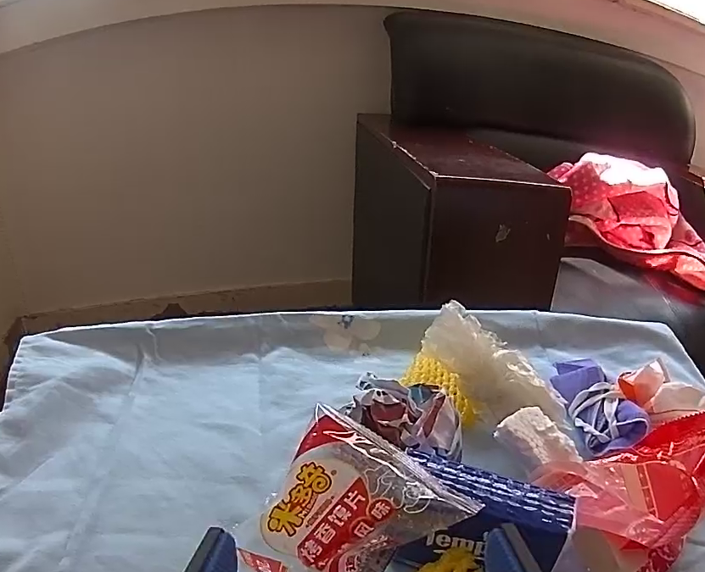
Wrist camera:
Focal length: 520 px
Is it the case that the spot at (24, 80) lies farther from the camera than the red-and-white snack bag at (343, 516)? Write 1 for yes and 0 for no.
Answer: 1
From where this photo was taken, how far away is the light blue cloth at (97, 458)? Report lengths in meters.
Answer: 0.263
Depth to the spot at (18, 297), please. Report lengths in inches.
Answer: 49.3
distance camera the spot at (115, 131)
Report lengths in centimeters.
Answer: 112.6
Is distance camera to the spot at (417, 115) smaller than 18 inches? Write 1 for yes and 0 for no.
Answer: 0
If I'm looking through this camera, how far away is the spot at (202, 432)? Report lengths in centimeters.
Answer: 28.7
